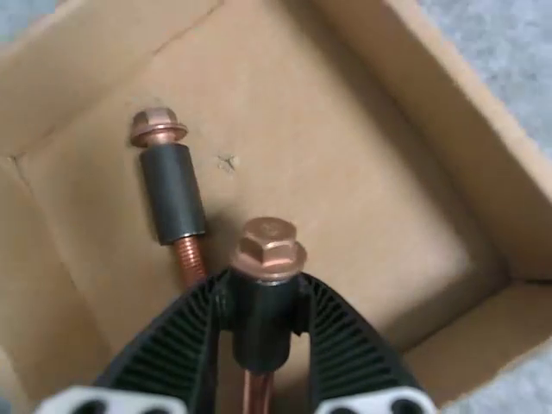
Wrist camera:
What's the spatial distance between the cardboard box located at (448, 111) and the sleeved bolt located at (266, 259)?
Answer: 6.9cm.
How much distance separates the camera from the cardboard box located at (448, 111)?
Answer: 11.5cm.
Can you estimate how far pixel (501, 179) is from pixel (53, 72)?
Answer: 15.0cm.
